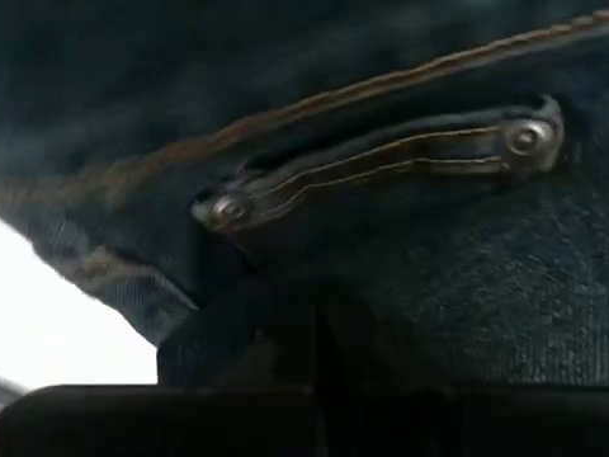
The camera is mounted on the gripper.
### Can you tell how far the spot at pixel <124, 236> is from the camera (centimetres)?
11.6 centimetres

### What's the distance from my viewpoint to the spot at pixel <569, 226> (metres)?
0.111 metres

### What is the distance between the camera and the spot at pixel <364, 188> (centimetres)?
11.0 centimetres

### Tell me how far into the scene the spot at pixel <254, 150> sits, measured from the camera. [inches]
4.2 inches

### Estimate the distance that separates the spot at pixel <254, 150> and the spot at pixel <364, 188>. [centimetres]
3.0 centimetres

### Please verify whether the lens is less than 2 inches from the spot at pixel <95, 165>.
No

